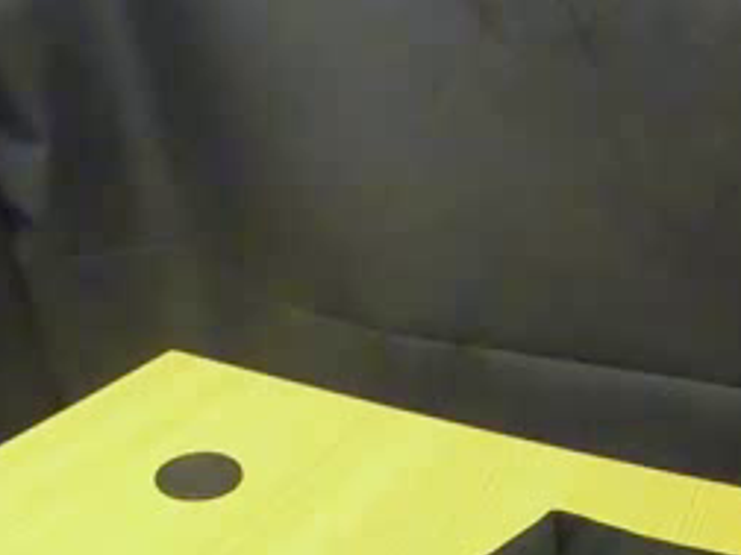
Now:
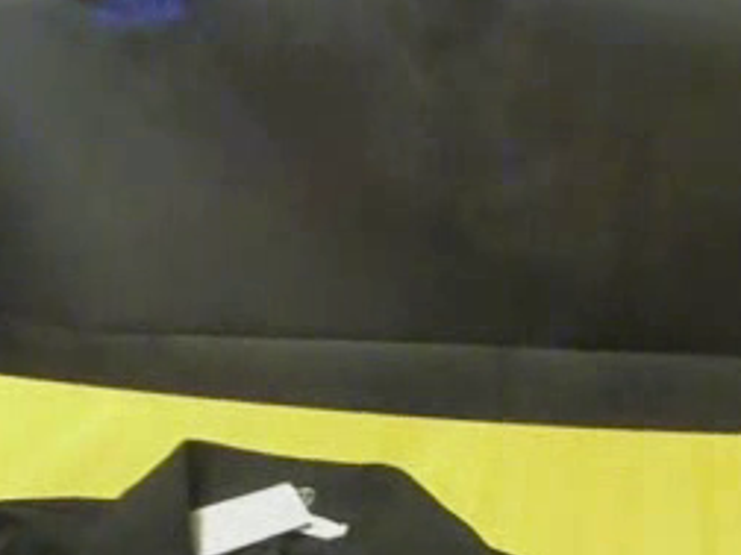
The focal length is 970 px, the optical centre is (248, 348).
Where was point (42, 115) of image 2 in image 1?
[364, 79]
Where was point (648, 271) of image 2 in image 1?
out of view
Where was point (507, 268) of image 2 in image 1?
out of view
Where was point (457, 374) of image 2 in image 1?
out of view
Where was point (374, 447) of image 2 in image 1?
out of view
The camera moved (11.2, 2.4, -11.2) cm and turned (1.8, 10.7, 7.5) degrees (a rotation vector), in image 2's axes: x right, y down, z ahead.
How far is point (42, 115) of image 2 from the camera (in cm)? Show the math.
Same point in image 1: (364, 79)
Lens distortion: too large to triangulate
Depth ≈ 86.8 cm
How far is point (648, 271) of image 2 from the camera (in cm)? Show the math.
Same point in image 1: out of view, so can't triangulate
Depth ≈ 71.3 cm
